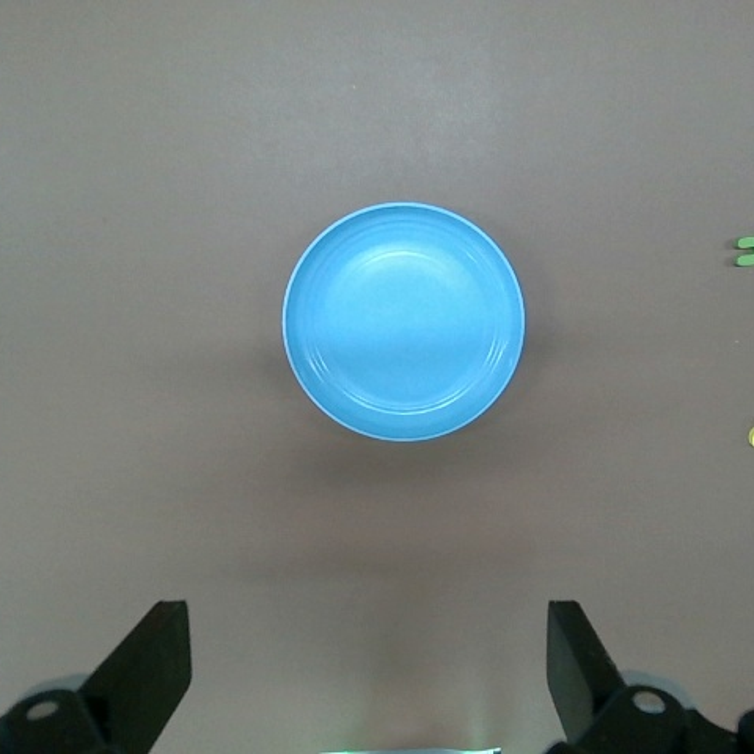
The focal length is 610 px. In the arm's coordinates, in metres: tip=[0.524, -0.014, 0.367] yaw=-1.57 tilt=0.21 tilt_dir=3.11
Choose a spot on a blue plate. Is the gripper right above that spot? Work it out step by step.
Blue plate: at (406, 318)
Going straight down, the gripper lands at: (398, 330)
Offset right in the picture ≈ 0.007 m
Offset up in the picture ≈ 0.011 m
Picture right, in the arm's axes = (cos(yaw), sin(yaw)) = (cos(-1.57), sin(-1.57)) = (0.001, -1.000)
Picture up, in the arm's axes = (-sin(yaw), cos(yaw)) = (1.000, 0.001)
Move = offset right × picture right + offset up × picture up = 0.007 × (0.001, -1.000) + 0.011 × (1.000, 0.001) = (0.011, -0.007) m
New position = tip + move = (0.524, -0.014) + (0.011, -0.007) = (0.535, -0.021) m
Length of the move = √(0.011² + (-0.007)²) = 0.013 m
Lined up (within 0.02 m)? 0.013 < 0.02, so yes
